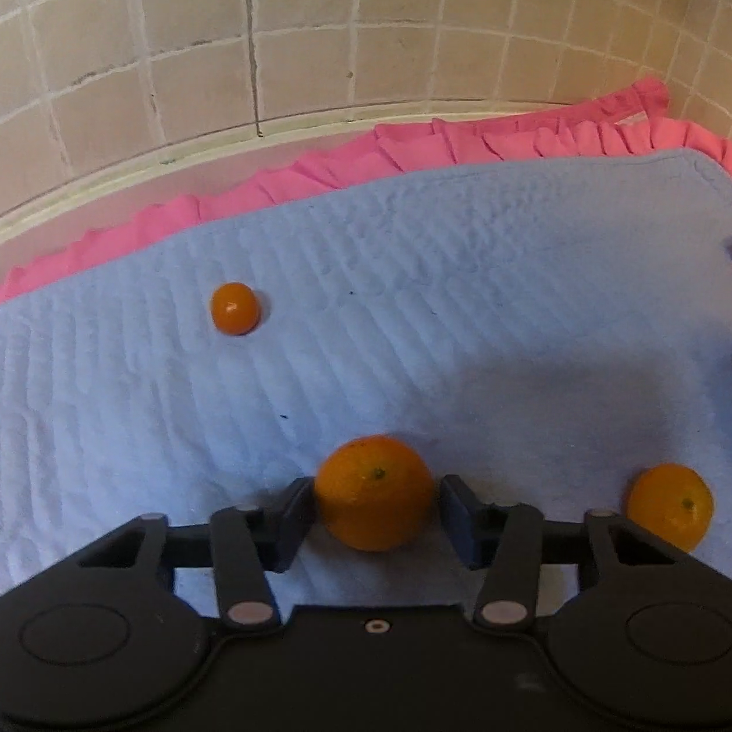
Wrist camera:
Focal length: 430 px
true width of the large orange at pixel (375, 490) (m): 0.040
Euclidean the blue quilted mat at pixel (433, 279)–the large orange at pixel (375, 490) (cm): 13.7
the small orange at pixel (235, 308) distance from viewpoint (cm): 19.5
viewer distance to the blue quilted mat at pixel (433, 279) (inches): 9.2
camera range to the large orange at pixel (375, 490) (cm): 13.6
